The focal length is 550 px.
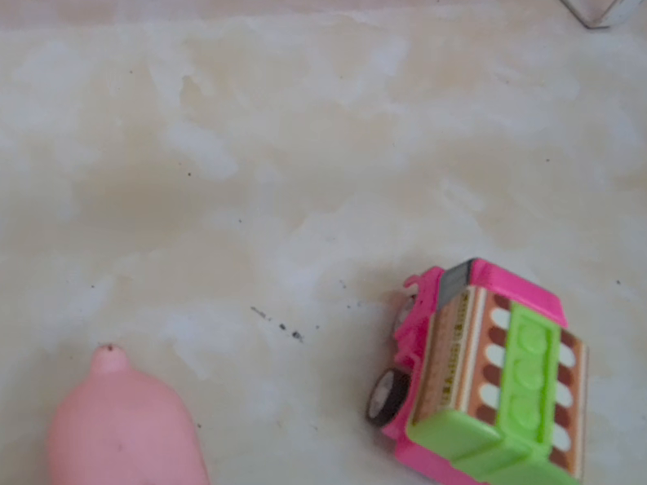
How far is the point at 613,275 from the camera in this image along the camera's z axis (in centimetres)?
18.9

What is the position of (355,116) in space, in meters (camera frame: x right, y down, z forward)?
(0.007, -0.038, 0.195)

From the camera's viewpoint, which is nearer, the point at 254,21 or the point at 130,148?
the point at 130,148

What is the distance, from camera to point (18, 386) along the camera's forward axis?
4.21 inches

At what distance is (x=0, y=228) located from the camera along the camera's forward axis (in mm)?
126

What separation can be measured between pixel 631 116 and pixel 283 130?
13.0 centimetres

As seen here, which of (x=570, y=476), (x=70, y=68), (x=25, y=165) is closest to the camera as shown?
(x=570, y=476)

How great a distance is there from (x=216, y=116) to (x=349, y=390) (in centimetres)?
8.9

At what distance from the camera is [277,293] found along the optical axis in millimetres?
146

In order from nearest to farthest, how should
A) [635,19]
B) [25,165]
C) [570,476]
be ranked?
1. [570,476]
2. [25,165]
3. [635,19]

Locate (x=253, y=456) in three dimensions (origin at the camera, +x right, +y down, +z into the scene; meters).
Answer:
(-0.016, 0.044, 0.120)

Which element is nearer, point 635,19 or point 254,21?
point 254,21

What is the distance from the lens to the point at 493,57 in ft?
0.779

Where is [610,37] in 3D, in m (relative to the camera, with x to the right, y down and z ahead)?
(0.105, -0.074, 0.267)

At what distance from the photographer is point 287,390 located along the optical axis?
0.131 metres

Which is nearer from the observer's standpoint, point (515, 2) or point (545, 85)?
point (545, 85)

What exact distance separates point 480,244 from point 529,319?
58mm

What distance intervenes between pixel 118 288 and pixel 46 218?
0.028 meters

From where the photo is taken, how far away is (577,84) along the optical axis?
0.794 feet

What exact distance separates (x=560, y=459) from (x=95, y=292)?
98mm

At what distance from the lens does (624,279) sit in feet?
0.623

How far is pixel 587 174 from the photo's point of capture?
0.212 meters

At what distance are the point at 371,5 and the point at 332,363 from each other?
0.486 feet
